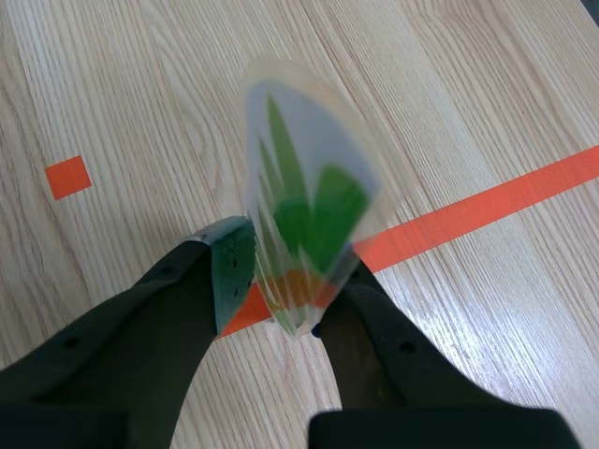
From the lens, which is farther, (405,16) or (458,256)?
(405,16)

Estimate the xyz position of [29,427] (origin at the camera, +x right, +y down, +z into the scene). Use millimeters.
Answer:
(-35, 26, 45)

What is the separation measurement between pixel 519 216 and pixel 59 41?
31.9 centimetres

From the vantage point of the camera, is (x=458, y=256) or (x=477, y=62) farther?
(x=477, y=62)

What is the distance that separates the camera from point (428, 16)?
27.9 cm

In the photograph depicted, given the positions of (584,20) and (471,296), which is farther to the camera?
(584,20)

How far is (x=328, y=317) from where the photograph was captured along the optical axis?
0.104m

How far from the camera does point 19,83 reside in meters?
0.219

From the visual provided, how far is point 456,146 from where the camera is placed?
247 mm

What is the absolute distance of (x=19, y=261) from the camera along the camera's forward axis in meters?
0.190

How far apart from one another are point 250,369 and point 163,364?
112mm

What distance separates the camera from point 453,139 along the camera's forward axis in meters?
0.248

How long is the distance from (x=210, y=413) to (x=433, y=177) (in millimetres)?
190

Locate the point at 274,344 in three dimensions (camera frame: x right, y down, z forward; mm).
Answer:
(-16, 65, 195)

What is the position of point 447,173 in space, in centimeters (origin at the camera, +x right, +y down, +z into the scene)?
(9.4, -3.2, 24.0)

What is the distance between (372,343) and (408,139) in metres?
0.197

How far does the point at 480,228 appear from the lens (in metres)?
0.231

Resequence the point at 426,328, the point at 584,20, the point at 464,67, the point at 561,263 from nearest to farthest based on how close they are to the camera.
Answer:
1. the point at 426,328
2. the point at 561,263
3. the point at 464,67
4. the point at 584,20

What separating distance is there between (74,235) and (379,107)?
0.202m

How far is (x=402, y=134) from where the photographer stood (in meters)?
0.244

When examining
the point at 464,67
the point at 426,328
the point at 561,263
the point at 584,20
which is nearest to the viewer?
the point at 426,328

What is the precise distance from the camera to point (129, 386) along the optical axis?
7.3 cm

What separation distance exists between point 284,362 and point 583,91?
29.8 cm
